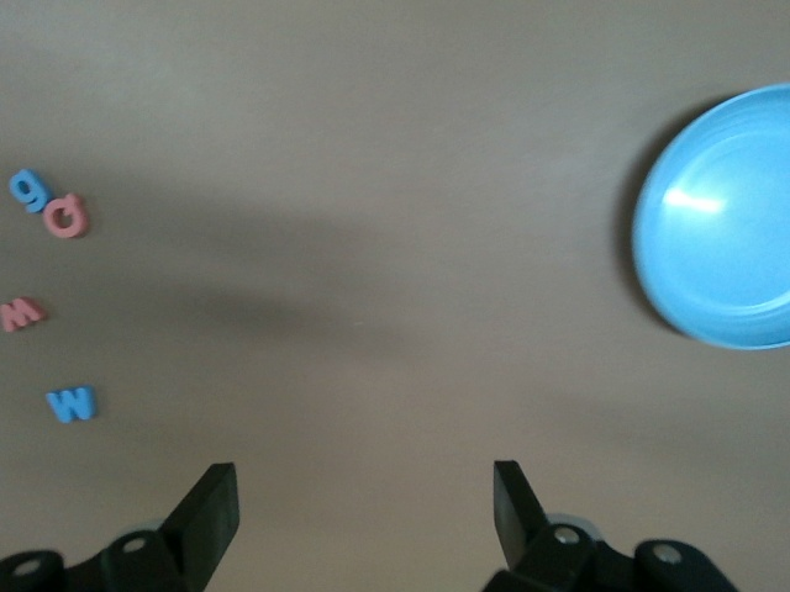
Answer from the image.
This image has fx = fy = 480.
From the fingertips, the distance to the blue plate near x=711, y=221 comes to fourteen inches.
